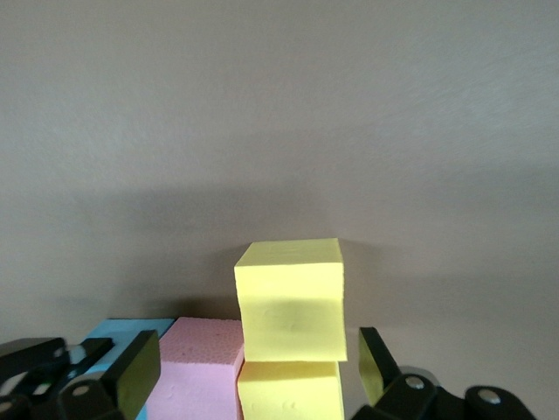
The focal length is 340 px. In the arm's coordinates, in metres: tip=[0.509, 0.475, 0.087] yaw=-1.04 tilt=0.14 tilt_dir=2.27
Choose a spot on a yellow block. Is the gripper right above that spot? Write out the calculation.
Yellow block: at (290, 280)
Spot straight below the gripper: (268, 310)
Gap right in the picture ≈ 0.013 m
Gap up in the picture ≈ 0.018 m
Picture right, in the arm's axes = (cos(yaw), sin(yaw)) = (cos(-1.04), sin(-1.04)) = (0.506, -0.862)
Picture up, in the arm's axes = (-sin(yaw), cos(yaw)) = (0.862, 0.506)
Move = gap right × picture right + gap up × picture up = 0.013 × (0.506, -0.862) + 0.018 × (0.862, 0.506) = (0.022, -0.002) m
Target = tip + move = (0.509, 0.475) + (0.022, -0.002) = (0.531, 0.473) m
Distance to move = √(0.022² + (-0.002)²) = 0.022 m
Lined up (within 0.02 m)? 0.022 ≥ 0.02, so no
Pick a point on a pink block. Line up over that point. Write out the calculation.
Pink block: at (203, 354)
Spot straight below the gripper: (268, 310)
Gap right in the picture ≈ -0.045 m
Gap up in the picture ≈ -0.037 m
Picture right, in the arm's axes = (cos(yaw), sin(yaw)) = (cos(-1.04), sin(-1.04)) = (0.506, -0.862)
Picture up, in the arm's axes = (-sin(yaw), cos(yaw)) = (0.862, 0.506)
Move = gap right × picture right + gap up × picture up = -0.045 × (0.506, -0.862) + (-0.037) × (0.862, 0.506) = (-0.055, 0.020) m
Target = tip + move = (0.509, 0.475) + (-0.055, 0.020) = (0.454, 0.495) m
Distance to move = √((-0.055)² + 0.020²) = 0.059 m
Lined up to begin with (within 0.02 m)? 0.059 ≥ 0.02, so no
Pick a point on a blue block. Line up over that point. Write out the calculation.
Blue block: at (123, 332)
Spot straight below the gripper: (268, 310)
Gap right in the picture ≈ -0.115 m
Gap up in the picture ≈ -0.039 m
Picture right, in the arm's axes = (cos(yaw), sin(yaw)) = (cos(-1.04), sin(-1.04)) = (0.506, -0.862)
Picture up, in the arm's axes = (-sin(yaw), cos(yaw)) = (0.862, 0.506)
Move = gap right × picture right + gap up × picture up = -0.115 × (0.506, -0.862) + (-0.039) × (0.862, 0.506) = (-0.092, 0.079) m
Target = tip + move = (0.509, 0.475) + (-0.092, 0.079) = (0.417, 0.554) m
Distance to move = √((-0.092)² + 0.079²) = 0.121 m
Lined up to begin with (within 0.02 m)? 0.121 ≥ 0.02, so no
